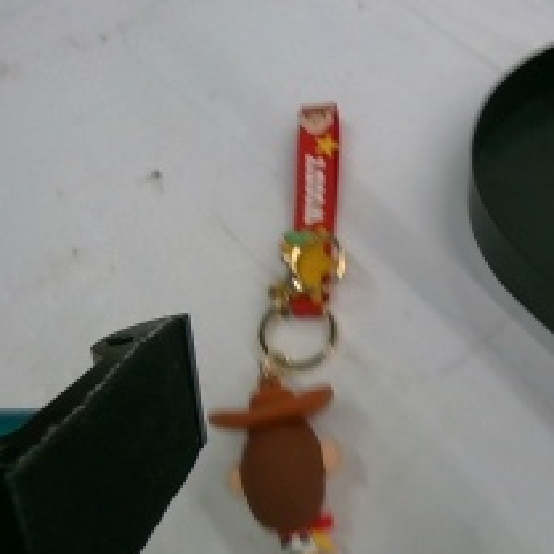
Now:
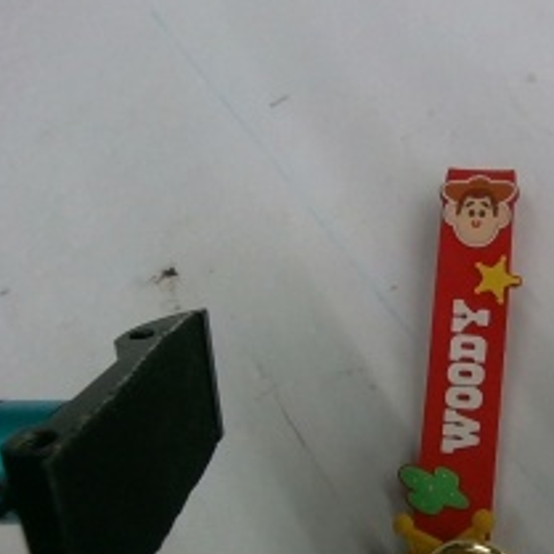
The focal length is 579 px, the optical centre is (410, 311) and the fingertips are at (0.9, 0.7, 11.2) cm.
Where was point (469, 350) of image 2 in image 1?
[316, 178]
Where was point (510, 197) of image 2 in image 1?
[333, 111]
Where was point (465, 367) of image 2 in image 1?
[314, 186]
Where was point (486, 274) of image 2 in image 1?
[321, 143]
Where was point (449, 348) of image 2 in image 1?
[306, 178]
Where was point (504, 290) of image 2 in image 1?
[332, 151]
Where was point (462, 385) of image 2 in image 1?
[313, 194]
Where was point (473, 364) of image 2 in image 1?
[318, 184]
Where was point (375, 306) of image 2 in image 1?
[268, 176]
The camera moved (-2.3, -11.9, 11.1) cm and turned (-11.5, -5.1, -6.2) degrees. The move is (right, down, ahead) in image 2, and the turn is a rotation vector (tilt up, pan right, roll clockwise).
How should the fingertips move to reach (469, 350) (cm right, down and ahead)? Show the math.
In image 1: (316, 178)
Lens distortion: small
Without the rotation = (316, 178) rotated by (11.5, 5.1, 6.2) degrees = (386, 43)
Shift in y = 43 - 350 = -307 px
Pixels from centre = 43 - 311 = -268 px
Depth = (focal length * move down - pixels from centre * move ahead) / shift = (579 * (-11.9) - (-268) * 11.1) / (-307) = (-6890.1 - (-2974.8)) / (-307) = -3915.3 / (-307) = 12.8 cm
Right of the camera = (x - centre x) * depth / focal length = (469 - 410) * 12.8 / 579 = 1.3 cm
Down from the camera = (y - centre y) * depth / focal length = (350 - 311) * 12.8 / 579 = 0.9 cm
From the fingertips = (right, down, depth) - fingertips = (1.3, 0.9, 12.8) - (0.9, 0.7, 11.2) = (0.4, 0.2, 1.6) cm
Would closing now pinch that exact spot? maybe
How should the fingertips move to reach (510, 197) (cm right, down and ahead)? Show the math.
In image 1: (333, 111)
Lens distortion: small
Without the rotation = (333, 111) rotated by (11.5, 5.1, 6.2) degrees = (411, -34)
Shift in y = -34 - 197 = -231 px
Pixels from centre = -34 - 311 = -345 px
Depth = (focal length * move down - pixels from centre * move ahead) / shift = (579 * (-11.9) - (-345) * 11.1) / (-231) = (-6890.1 - (-3829.5)) / (-231) = -3060.6 / (-231) = 13.2 cm
Right of the camera = (x - centre x) * depth / focal length = (510 - 410) * 13.2 / 579 = 2.3 cm
Down from the camera = (y - centre y) * depth / focal length = (197 - 311) * 13.2 / 579 = -2.6 cm
From the fingertips = (right, down, depth) - fingertips = (2.3, -2.6, 13.2) - (0.9, 0.7, 11.2) = (1.4, -3.3, 2.0) cm
Would closing now pinch that exact spot? no
